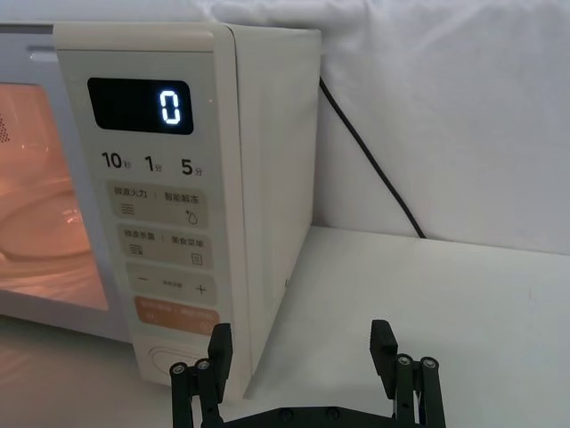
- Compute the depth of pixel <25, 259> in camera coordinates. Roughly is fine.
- 0.34 m
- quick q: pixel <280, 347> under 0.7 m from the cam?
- yep
